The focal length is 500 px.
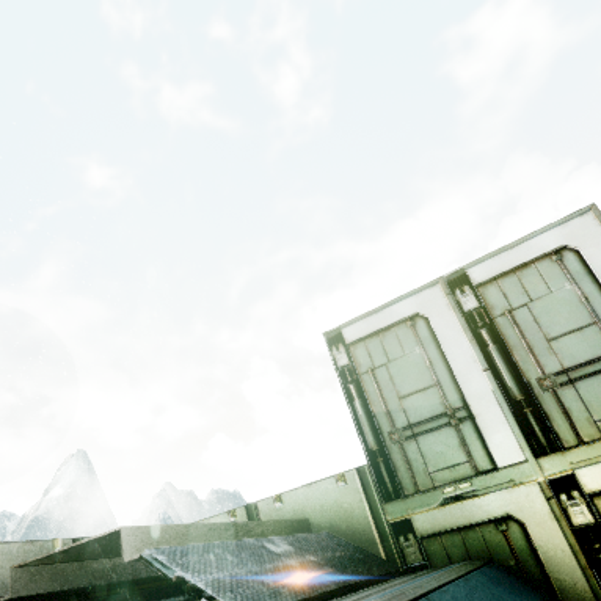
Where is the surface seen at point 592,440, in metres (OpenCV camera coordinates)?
(2.98, 1.50, 5.76)

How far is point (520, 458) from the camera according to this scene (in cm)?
594

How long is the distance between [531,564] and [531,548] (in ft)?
0.51

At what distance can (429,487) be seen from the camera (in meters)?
6.26

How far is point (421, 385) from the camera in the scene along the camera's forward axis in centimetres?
671

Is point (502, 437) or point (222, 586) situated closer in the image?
point (222, 586)

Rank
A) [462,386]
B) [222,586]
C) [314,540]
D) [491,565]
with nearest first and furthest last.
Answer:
[222,586], [491,565], [314,540], [462,386]

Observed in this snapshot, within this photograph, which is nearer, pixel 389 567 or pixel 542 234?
pixel 389 567

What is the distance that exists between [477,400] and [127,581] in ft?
15.5

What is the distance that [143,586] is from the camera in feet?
19.3

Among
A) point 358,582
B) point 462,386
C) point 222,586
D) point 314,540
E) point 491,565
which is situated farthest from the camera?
point 462,386

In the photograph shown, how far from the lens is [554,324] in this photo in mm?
6299

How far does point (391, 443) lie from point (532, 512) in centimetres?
164

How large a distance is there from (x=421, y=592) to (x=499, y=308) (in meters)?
3.99

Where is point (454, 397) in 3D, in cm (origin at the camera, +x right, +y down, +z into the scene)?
(182, 123, 649)

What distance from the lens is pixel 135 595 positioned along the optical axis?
5829 mm

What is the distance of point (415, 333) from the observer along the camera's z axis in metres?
6.98

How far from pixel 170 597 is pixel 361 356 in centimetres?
432

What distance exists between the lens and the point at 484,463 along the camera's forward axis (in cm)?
610

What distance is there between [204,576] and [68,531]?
8386 cm

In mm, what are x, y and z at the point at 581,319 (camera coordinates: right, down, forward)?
(3056, 252, 6201)

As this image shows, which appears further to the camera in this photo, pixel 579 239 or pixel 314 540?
pixel 579 239

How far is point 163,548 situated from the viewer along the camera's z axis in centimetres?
385
